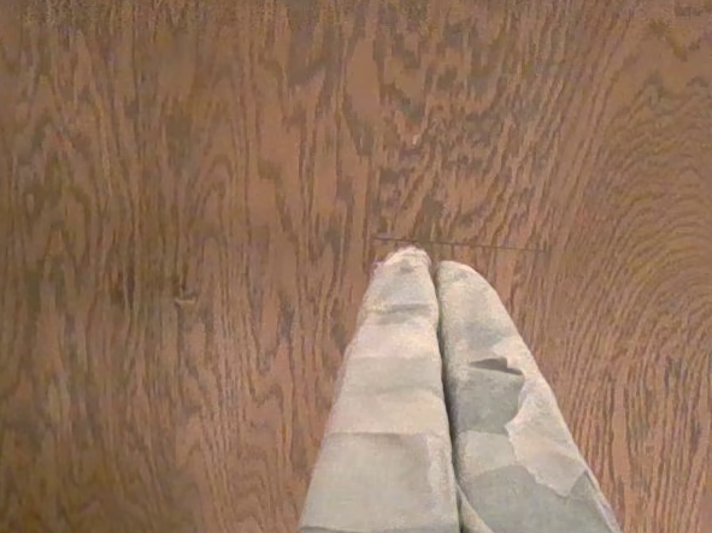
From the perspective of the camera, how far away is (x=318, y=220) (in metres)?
0.573

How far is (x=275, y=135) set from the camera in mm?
574

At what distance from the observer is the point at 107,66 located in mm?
574

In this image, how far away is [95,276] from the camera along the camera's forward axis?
569 mm

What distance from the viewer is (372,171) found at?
1.884 feet

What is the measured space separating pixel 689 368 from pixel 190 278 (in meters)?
0.376

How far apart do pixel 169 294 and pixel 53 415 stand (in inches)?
4.88

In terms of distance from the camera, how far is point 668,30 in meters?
0.580

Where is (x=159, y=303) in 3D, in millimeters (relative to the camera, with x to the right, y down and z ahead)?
(-143, 28, 569)

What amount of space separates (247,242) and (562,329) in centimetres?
24.0

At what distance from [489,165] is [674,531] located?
1.013 ft

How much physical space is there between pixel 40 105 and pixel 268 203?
179 millimetres

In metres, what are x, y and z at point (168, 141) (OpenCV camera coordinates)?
(-0.135, -0.090, 0.573)

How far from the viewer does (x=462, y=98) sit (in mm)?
576

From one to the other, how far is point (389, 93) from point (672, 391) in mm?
305

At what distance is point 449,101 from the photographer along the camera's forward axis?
57.6 cm

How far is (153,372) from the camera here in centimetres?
56.8

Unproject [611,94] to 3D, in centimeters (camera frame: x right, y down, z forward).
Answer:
(18.7, -12.5, 57.8)
